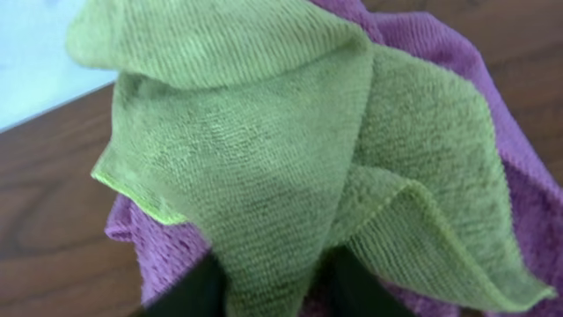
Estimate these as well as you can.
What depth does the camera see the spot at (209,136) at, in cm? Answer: 9.5 cm
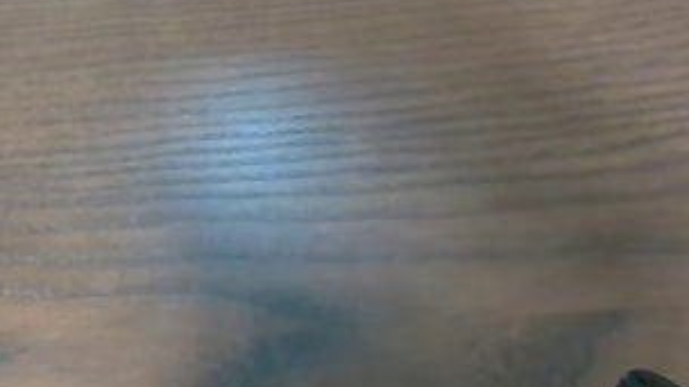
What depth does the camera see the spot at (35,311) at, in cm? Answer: 19.2 cm
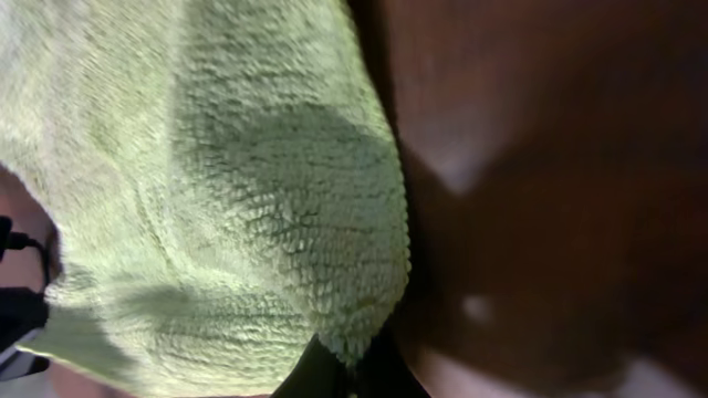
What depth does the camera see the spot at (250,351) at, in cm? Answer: 11.5 cm
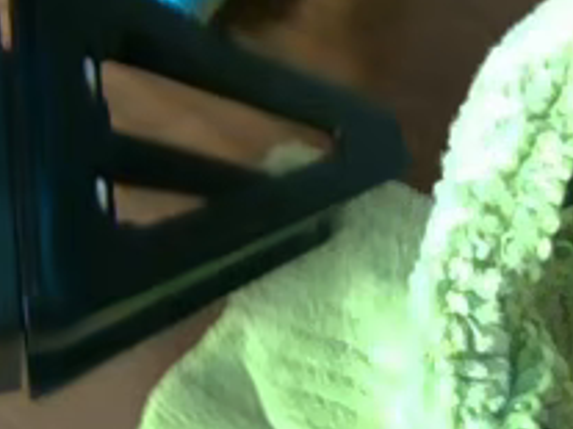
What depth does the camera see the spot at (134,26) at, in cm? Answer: 16.9 cm
